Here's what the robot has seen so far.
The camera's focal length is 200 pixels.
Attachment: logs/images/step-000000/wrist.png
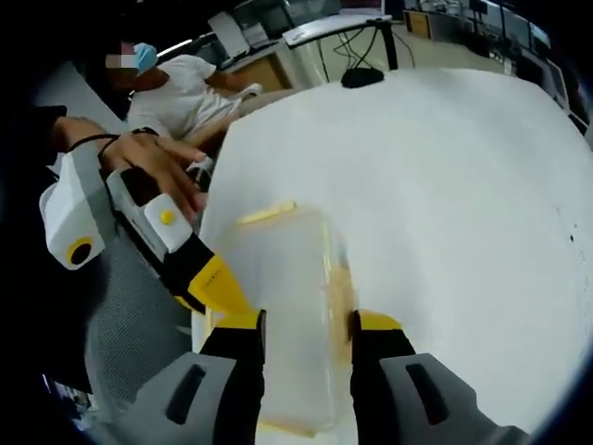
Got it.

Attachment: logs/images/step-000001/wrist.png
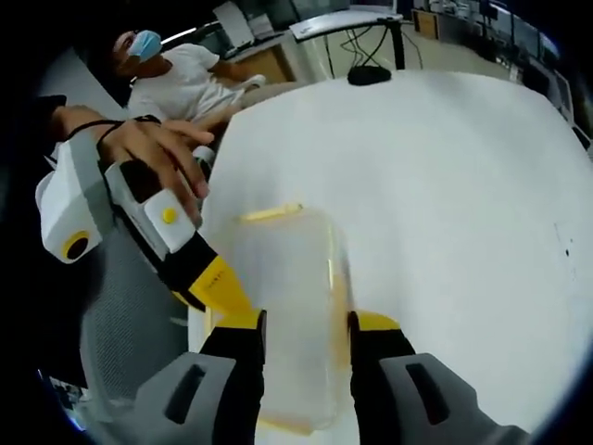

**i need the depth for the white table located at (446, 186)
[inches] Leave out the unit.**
7.4

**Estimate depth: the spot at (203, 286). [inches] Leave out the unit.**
3.9

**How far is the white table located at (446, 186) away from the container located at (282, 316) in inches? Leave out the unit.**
9.4

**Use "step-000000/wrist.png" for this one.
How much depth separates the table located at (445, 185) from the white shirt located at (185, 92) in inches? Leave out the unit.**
13.6

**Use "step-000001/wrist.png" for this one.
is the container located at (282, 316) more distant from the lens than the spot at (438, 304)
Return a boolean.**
true

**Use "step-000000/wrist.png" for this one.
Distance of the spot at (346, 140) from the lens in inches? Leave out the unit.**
10.7

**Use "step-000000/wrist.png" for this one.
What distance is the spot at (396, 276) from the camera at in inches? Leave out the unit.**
6.7

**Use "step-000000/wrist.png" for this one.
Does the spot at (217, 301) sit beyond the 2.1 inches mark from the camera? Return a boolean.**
true

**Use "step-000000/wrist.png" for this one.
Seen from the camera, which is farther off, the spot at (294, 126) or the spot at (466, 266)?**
spot at (294, 126)

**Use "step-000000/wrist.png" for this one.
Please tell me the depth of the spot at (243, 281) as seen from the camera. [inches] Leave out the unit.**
9.0

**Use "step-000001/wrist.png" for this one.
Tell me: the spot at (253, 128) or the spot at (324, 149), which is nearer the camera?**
spot at (324, 149)

